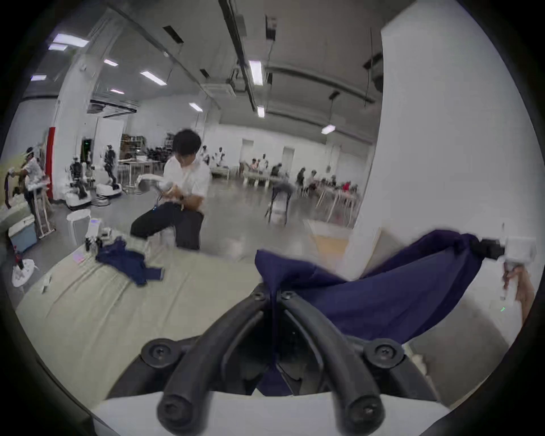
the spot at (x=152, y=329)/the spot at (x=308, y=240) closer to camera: the spot at (x=152, y=329)
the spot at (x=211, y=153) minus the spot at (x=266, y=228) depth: 12 feet
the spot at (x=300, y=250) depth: 8 feet
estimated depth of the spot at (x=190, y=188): 4 feet
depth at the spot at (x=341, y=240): 9 feet
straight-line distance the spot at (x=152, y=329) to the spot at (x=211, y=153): 25 feet
